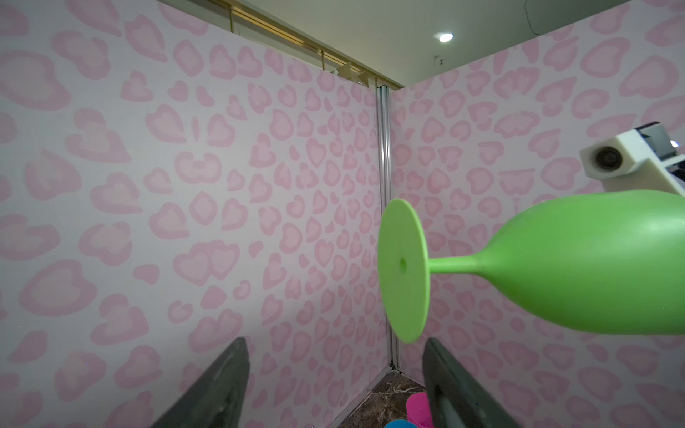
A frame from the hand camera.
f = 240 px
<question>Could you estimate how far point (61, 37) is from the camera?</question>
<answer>approximately 33.5cm</answer>
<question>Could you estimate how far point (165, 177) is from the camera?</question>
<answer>approximately 42.3cm</answer>
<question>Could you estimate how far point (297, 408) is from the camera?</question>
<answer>approximately 61.1cm</answer>
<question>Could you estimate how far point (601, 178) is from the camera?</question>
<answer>approximately 22.2cm</answer>
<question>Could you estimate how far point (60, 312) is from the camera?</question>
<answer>approximately 33.2cm</answer>
